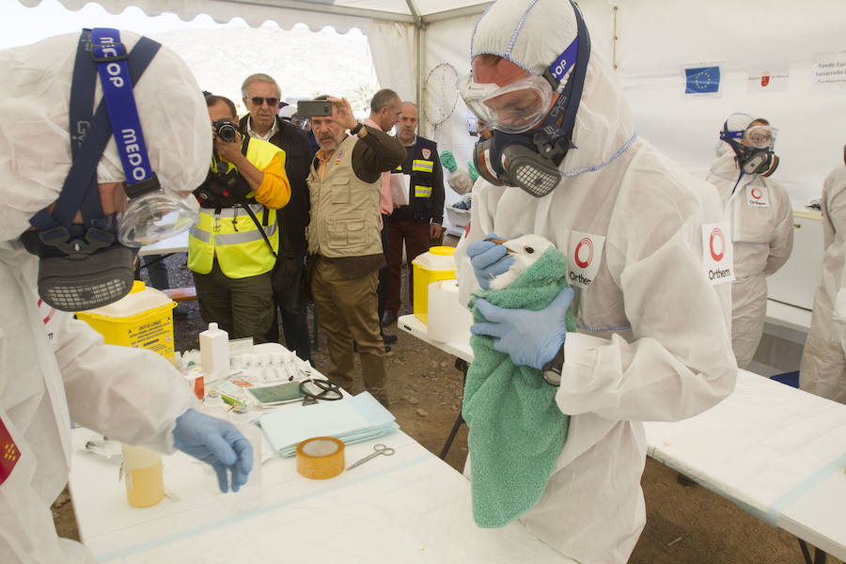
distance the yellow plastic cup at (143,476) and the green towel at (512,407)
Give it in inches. 24.2 in.
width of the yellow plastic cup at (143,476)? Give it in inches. 2.5 in.
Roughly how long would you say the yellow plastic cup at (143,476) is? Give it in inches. 4.0 in.
